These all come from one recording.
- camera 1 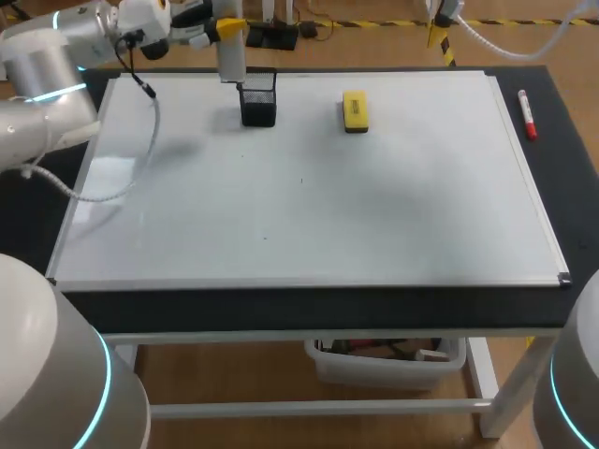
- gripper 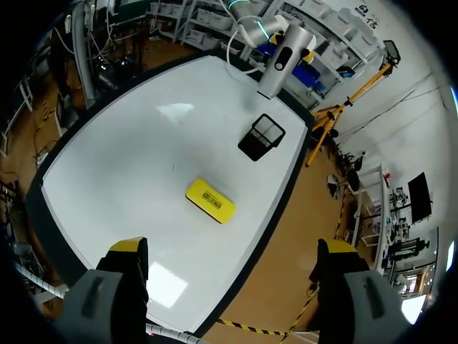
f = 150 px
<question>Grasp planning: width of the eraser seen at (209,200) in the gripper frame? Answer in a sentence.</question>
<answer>The span of the eraser seen at (209,200) in the gripper frame from edge to edge is 5.1 centimetres.</answer>
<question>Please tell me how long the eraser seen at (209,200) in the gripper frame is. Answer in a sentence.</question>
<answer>Judging from the image, the eraser seen at (209,200) in the gripper frame is about 11.5 centimetres long.</answer>
